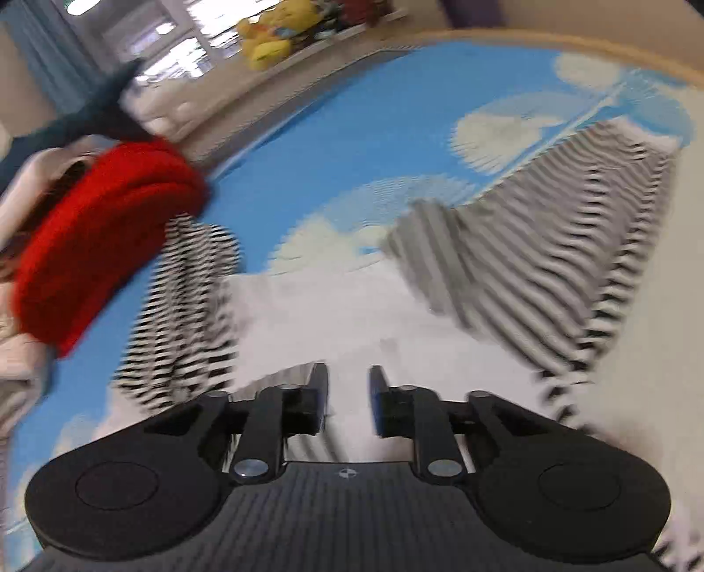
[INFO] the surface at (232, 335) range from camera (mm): 334
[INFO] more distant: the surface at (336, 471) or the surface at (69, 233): surface at (69, 233)
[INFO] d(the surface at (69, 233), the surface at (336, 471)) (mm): 707
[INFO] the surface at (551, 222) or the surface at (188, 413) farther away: surface at (551, 222)
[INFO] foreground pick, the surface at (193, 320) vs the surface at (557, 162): surface at (557, 162)
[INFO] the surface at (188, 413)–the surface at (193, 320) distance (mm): 332
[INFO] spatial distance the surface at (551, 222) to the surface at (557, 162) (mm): 104
